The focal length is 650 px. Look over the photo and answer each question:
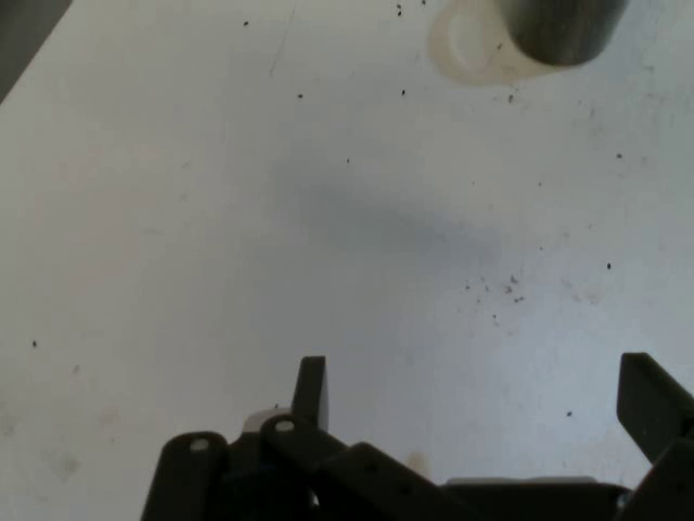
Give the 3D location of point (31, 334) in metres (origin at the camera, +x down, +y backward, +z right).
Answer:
(0.043, -0.395, -0.188)

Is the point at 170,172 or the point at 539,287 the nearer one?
the point at 539,287

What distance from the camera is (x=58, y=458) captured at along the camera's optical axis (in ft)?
1.225

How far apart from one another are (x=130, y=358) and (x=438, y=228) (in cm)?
19.7

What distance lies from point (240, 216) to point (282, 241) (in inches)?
1.25

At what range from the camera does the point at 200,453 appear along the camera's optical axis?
0.402ft

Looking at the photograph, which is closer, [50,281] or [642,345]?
[642,345]

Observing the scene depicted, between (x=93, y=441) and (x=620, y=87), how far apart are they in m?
0.379

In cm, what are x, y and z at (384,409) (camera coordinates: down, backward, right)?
(8.3, -36.7, 2.1)

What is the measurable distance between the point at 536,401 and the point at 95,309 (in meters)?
0.261

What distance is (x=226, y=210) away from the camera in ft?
1.338

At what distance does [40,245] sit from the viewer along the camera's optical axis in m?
0.410

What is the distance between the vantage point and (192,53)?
44.1 cm

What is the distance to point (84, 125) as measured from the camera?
0.431 meters

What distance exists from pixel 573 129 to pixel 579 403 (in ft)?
0.541

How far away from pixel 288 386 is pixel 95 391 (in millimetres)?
112

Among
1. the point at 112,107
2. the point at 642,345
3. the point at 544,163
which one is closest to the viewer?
the point at 642,345

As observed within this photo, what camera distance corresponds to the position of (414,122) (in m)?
0.415

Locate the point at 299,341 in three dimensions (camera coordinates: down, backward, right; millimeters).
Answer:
(46, -381, -27)

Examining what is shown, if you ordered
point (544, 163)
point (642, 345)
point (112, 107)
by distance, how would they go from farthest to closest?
point (112, 107), point (544, 163), point (642, 345)

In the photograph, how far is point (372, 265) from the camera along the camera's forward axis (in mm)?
391

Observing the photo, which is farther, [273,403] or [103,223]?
[103,223]

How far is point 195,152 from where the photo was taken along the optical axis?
1.379 feet
